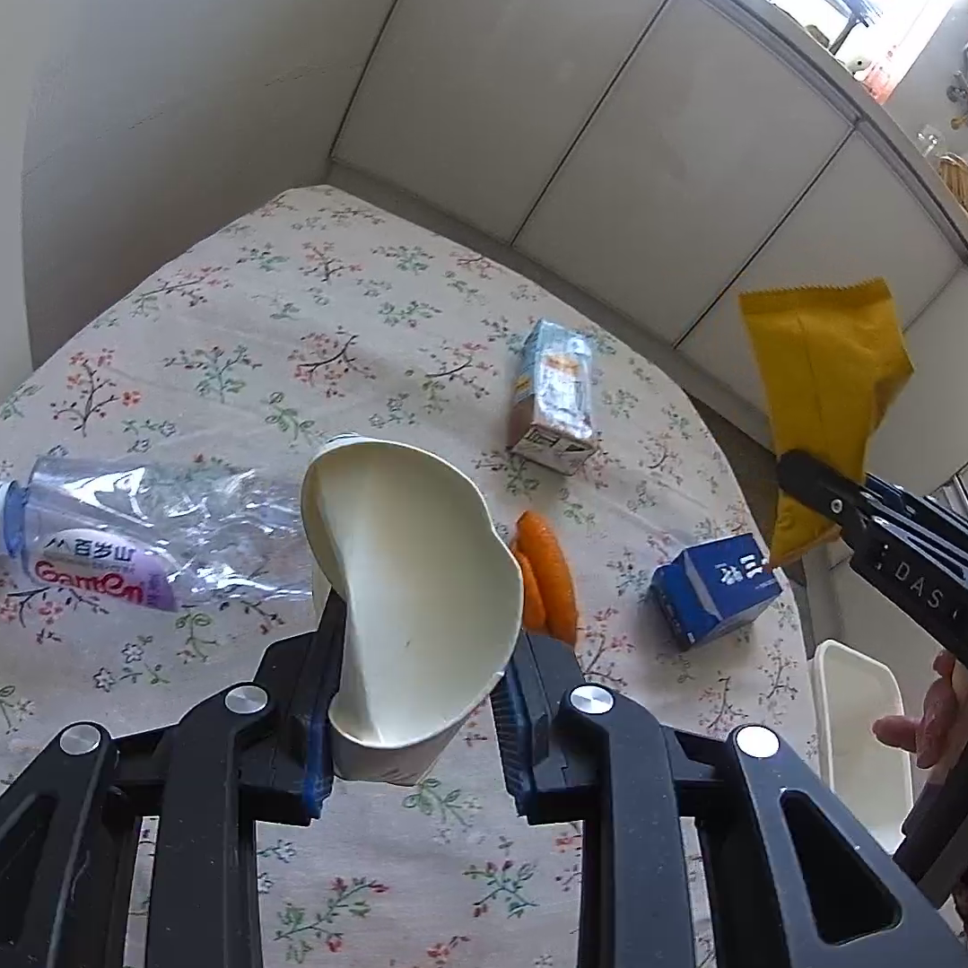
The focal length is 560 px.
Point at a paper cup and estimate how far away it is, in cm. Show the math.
Pixel: (405, 540)
Edge pixels: (348, 614), (521, 591)
Apparent size = √((521 − 348)² + (614 − 591)²) = 175 px
Real size ≈ 3.0 cm
Depth = focal length × real size ÷ apparent size = 560 × 3.0 ÷ 175 = 9.6 cm
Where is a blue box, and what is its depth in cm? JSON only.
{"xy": [714, 588], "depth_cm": 31.4}
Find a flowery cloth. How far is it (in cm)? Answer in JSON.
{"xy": [424, 912], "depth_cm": 17.7}
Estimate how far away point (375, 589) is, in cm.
9.3
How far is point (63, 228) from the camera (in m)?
0.376
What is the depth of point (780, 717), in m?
0.324
